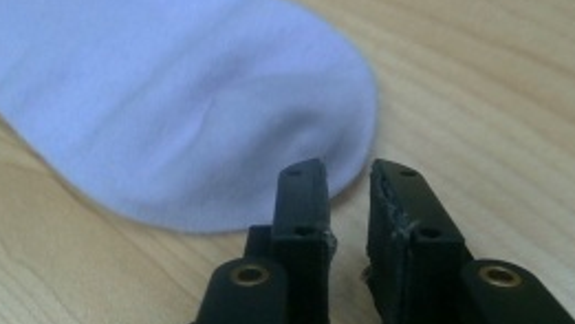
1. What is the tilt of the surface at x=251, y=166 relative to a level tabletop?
About 45 deg.
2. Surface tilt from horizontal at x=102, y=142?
About 4 deg.
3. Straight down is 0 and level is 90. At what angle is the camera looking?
About 28 deg.
